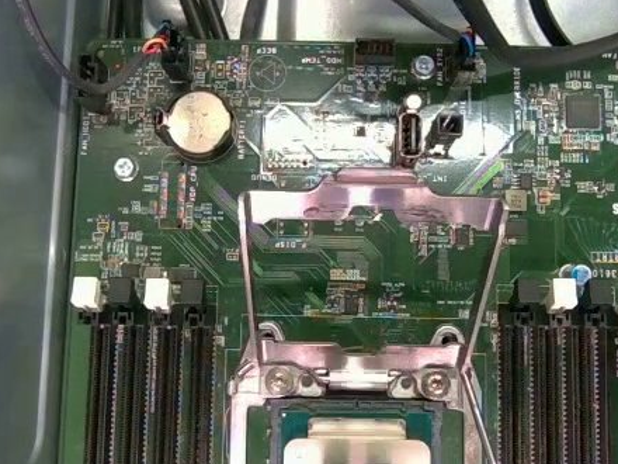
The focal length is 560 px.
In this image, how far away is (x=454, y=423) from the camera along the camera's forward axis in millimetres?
162

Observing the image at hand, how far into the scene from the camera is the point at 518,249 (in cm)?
17.3

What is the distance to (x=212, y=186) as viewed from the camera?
17.9 cm

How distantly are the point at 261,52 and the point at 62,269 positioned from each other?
0.09 m

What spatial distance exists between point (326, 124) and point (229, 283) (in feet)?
0.19

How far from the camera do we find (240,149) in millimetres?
181

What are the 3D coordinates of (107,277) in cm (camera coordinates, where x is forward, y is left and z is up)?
(17.5, 6.3, -1.4)

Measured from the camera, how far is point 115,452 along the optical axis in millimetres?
165

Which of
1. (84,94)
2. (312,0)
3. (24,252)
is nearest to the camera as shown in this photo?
(24,252)

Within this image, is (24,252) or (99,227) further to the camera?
(99,227)

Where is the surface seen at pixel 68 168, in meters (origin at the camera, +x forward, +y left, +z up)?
(0.179, 0.076, 0.020)

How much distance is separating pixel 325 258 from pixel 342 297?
13 millimetres

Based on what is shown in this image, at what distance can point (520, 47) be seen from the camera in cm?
16.8

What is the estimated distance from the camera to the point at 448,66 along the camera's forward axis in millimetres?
183

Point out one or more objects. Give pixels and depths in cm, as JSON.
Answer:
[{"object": "cpu cover", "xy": [444, 204], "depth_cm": 12.5}]

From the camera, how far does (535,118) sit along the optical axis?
17.9cm

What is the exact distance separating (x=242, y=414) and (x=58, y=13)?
0.439 ft

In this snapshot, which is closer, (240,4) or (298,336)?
(298,336)
